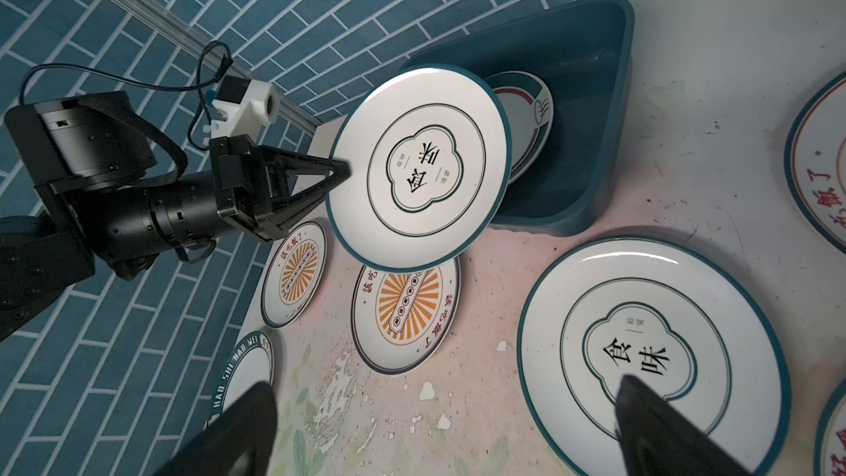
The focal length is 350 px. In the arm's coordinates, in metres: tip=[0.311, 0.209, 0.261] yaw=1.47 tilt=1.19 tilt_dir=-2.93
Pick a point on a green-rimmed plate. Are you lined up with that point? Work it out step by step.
Green-rimmed plate: at (631, 307)
Spot straight below the gripper: (636, 434)
Offset right in the image: about 0.022 m
Offset up in the image: about 0.086 m
Image right, in the arm's axes = (cos(yaw), sin(yaw)) = (cos(1.47), sin(1.47)) = (0.101, 0.995)
Image up, in the arm's axes = (-sin(yaw), cos(yaw)) = (-0.995, 0.101)
Move = offset right * image right + offset up * image up = 0.022 * (0.101, 0.995) + 0.086 * (-0.995, 0.101) = (-0.083, 0.031) m
Goal = tip + move = (0.311, 0.209) + (-0.083, 0.031) = (0.228, 0.240) m
Length of the move = sqrt((-0.083)^2 + 0.031^2) = 0.089 m
Lined up (within 0.02 m)? 0.089 >= 0.02, so no
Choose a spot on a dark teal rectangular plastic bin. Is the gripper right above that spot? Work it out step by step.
Dark teal rectangular plastic bin: at (569, 45)
Spot straight below the gripper: (636, 434)
Offset right in the image: about 0.050 m, ignoring height (the point only appears left of the landing spot because of the viewpoint)
Offset up in the image: about 0.367 m
Image right, in the arm's axes = (cos(yaw), sin(yaw)) = (cos(1.47), sin(1.47)) = (0.101, 0.995)
Image up, in the arm's axes = (-sin(yaw), cos(yaw)) = (-0.995, 0.101)
Move = offset right * image right + offset up * image up = 0.050 * (0.101, 0.995) + 0.367 * (-0.995, 0.101) = (-0.360, 0.087) m
Goal = tip + move = (0.311, 0.209) + (-0.360, 0.087) = (-0.049, 0.296) m
Length of the move = sqrt((-0.360)^2 + 0.087^2) = 0.370 m
Lined up (within 0.02 m)? 0.370 >= 0.02, so no
